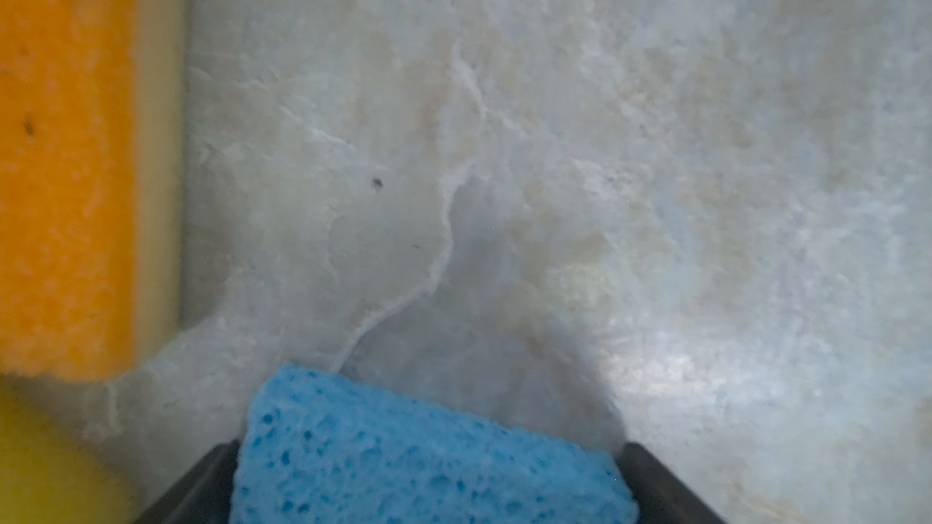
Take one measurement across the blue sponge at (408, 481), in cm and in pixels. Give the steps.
Actual span ≈ 7.1 cm
Edges: (235, 481), (621, 481)
Apparent span = 621 - 235 = 386 px
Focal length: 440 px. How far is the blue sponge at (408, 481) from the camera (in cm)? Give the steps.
Distance = focal length * actual span / apparent span = 440 * 7.1 / 386 = 8.1 cm
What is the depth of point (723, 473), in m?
0.096
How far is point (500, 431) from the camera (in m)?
0.090
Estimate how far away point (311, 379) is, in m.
0.090
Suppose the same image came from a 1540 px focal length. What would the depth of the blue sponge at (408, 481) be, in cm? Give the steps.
Distance = focal length * actual span / apparent span = 1540 * 7.1 / 386 = 28.3 cm
